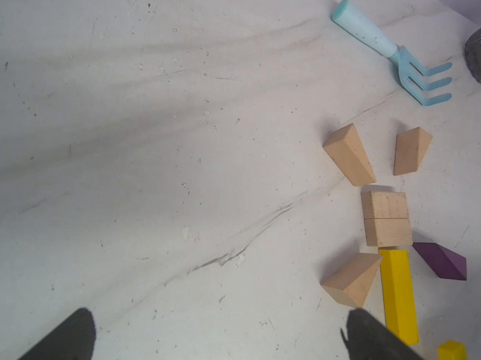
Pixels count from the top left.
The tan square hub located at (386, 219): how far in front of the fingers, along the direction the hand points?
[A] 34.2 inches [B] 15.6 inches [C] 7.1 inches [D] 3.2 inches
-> [C] 7.1 inches
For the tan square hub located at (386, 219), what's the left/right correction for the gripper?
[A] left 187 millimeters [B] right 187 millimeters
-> [B] right 187 millimeters
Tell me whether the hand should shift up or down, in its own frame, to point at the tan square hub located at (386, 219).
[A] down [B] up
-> [A] down
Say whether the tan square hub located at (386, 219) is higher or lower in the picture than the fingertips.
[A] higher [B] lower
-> [A] higher
